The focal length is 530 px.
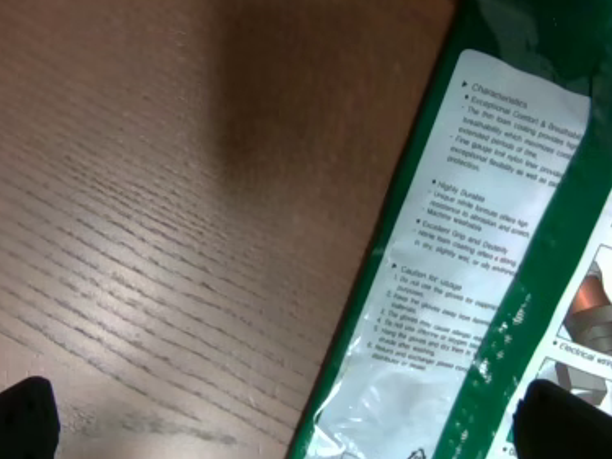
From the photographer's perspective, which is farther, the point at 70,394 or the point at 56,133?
the point at 70,394

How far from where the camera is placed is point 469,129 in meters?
0.189

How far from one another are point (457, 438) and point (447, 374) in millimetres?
28

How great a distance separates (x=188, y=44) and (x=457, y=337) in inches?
5.79

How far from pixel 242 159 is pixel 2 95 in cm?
8.7

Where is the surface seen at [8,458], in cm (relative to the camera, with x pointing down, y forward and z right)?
(3.5, 8.0, -4.6)

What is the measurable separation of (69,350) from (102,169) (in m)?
0.073

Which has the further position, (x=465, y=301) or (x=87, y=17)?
(x=465, y=301)

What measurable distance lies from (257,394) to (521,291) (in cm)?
11.1

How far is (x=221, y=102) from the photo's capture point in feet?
0.618

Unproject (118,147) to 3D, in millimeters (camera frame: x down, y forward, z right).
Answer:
(-30, 189, -68)

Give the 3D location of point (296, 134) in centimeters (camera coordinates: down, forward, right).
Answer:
(-3.5, 19.3, -0.4)

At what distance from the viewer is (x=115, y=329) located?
204 millimetres

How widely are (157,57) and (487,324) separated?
0.156m

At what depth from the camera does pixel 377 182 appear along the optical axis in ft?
0.657

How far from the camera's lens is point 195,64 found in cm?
18.5

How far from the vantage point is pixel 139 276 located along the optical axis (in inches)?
7.87

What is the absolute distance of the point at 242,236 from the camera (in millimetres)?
200

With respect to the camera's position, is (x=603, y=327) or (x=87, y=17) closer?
(x=87, y=17)

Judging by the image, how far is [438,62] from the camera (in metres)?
0.191

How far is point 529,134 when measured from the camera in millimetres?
189
